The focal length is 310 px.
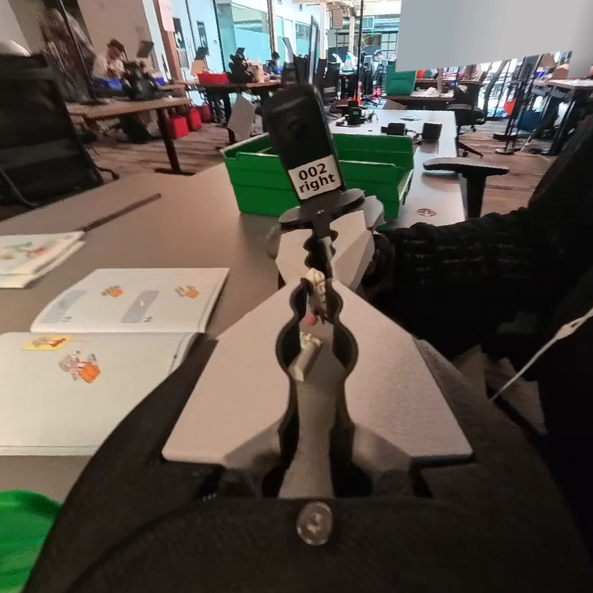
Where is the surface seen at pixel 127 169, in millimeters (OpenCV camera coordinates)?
(-1943, -1459, 3846)

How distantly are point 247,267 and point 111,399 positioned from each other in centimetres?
22.6

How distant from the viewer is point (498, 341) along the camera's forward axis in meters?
0.661

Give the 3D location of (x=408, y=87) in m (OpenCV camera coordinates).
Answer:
(1.255, -2.282, 3.443)

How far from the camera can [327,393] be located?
0.247 metres

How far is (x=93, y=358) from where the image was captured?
0.884ft

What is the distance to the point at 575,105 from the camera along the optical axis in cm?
350.2

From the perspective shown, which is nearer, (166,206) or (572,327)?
(572,327)

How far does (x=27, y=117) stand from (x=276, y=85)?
351.8cm

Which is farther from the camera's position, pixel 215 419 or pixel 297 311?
pixel 297 311

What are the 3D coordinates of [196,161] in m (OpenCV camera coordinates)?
(-1.217, -1.664, 4.056)

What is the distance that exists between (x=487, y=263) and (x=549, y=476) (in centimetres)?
31.4

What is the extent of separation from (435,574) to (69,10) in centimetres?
767.5

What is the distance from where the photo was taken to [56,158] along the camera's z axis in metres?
1.909

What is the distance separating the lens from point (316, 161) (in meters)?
0.259

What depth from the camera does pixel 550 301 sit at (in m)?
0.311

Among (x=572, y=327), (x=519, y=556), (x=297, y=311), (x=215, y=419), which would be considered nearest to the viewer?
(x=519, y=556)

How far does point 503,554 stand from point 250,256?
42.3cm

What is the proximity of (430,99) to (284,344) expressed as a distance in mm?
4062

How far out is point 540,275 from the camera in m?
0.306

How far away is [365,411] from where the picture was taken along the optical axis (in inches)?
2.79

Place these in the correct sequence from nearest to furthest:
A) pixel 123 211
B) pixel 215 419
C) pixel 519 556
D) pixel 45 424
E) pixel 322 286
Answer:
pixel 519 556 < pixel 215 419 < pixel 322 286 < pixel 45 424 < pixel 123 211
